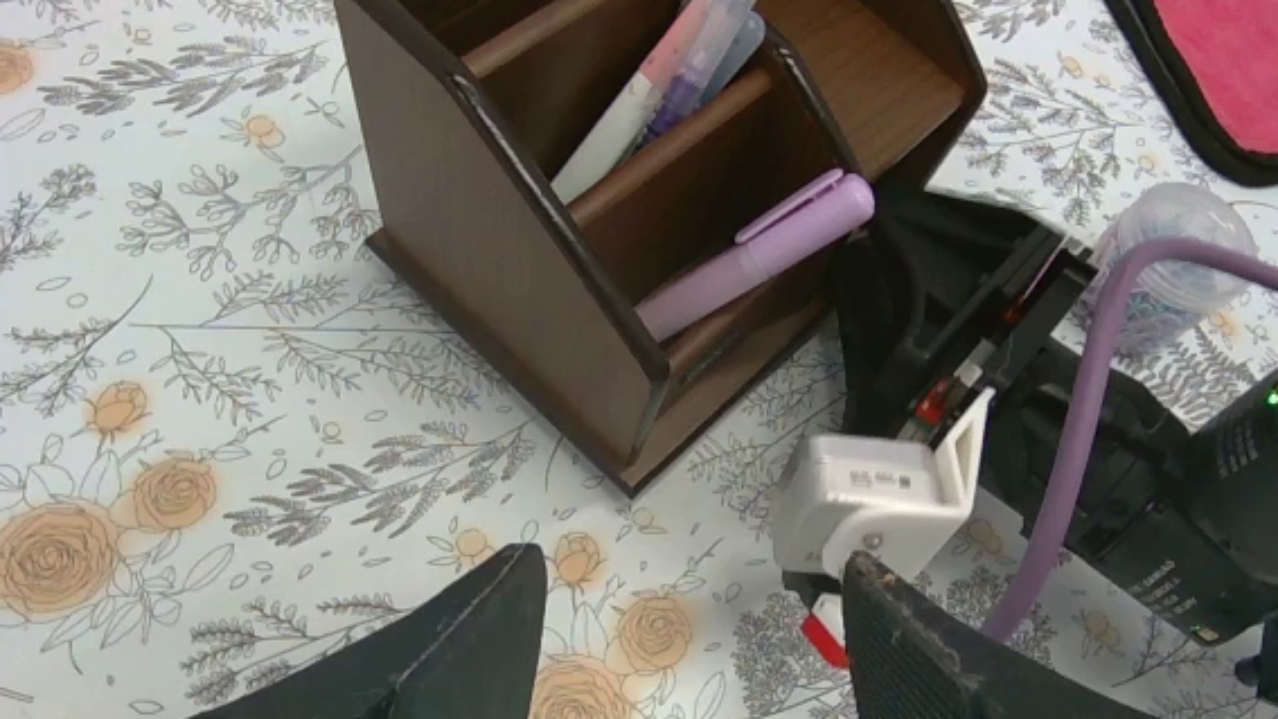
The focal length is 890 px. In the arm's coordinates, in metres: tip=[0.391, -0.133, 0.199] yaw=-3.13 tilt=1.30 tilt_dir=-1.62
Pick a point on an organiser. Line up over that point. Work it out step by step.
Organiser: at (494, 46)
Spot straight below the gripper: (590, 714)
Gap right in the picture ≈ -0.047 m
Gap up in the picture ≈ 0.160 m
Picture right, in the arm's axes = (cos(yaw), sin(yaw)) = (cos(-3.13), sin(-3.13)) = (-1.000, -0.012)
Picture up, in the arm's axes = (-sin(yaw), cos(yaw)) = (0.012, -1.000)
Move = gap right · picture right + gap up · picture up = -0.047 · (-1.000, -0.012) + 0.160 · (0.012, -1.000) = (0.049, -0.159) m
Target = tip + move = (0.391, -0.133) + (0.049, -0.159) = (0.440, -0.292) m
Distance to move = √(0.049² + (-0.159)²) = 0.166 m
Lined up to begin with (within 0.02 m)? 0.166 ≥ 0.02, so no
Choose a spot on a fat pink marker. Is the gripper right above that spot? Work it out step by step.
Fat pink marker: at (830, 206)
Spot straight below the gripper: (590, 714)
Gap right in the picture ≈ 0.060 m
Gap up in the picture ≈ 0.144 m
Picture right, in the arm's axes = (cos(yaw), sin(yaw)) = (cos(-3.13), sin(-3.13)) = (-1.000, -0.012)
Picture up, in the arm's axes = (-sin(yaw), cos(yaw)) = (0.012, -1.000)
Move = gap right · picture right + gap up · picture up = 0.060 · (-1.000, -0.012) + 0.144 · (0.012, -1.000) = (-0.058, -0.145) m
Target = tip + move = (0.391, -0.133) + (-0.058, -0.145) = (0.333, -0.278) m
Distance to move = √((-0.058)² + (-0.145)²) = 0.156 m
Lined up (within 0.02 m)? 0.156 ≥ 0.02, so no
